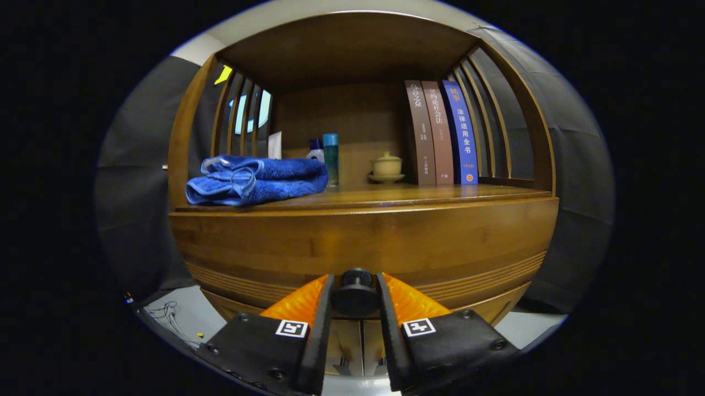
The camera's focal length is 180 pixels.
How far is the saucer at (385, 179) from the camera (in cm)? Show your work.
Actual span ≈ 7.2 cm
Edges: (370, 178), (401, 178)
Span in the image = 401 - 370 = 31 px
Distance = focal length × actual span / span in the image = 180 × 7.2 / 31 = 41.8 cm
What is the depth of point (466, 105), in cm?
26.5
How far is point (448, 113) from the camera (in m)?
0.299
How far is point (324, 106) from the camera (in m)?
0.450
